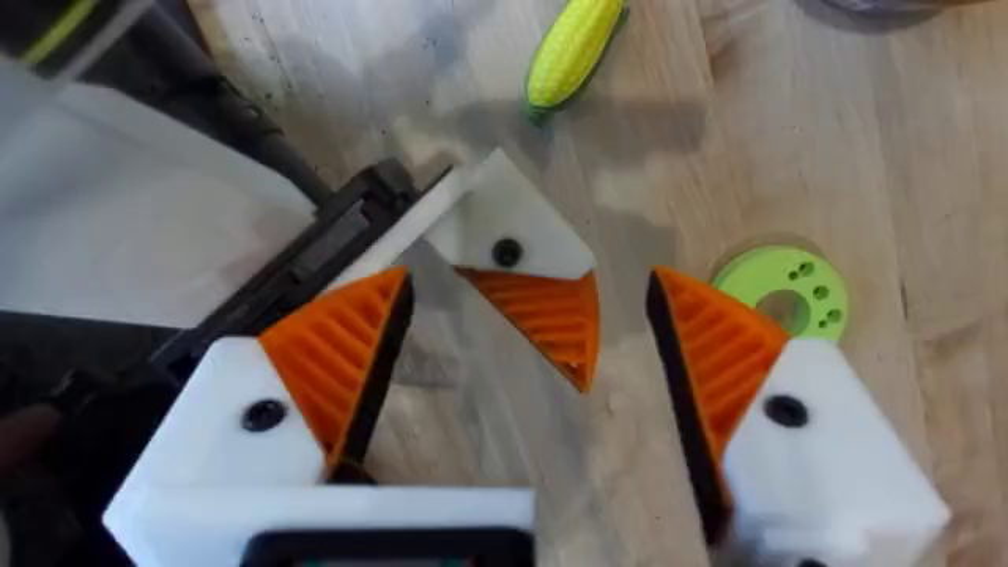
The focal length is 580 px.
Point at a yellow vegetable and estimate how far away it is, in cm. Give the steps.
Position in the image: (570, 51)
Edge pixels: (542, 38), (594, 67)
Size in the image = √((594 - 542)² + (67 - 38)²) = 60 px
Physical size ≈ 3.4 cm
Depth = focal length · physical size / size in the image = 580 · 3.4 / 60 = 32.9 cm
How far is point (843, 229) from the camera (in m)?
0.381
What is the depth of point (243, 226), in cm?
16.5
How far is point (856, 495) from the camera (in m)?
0.095
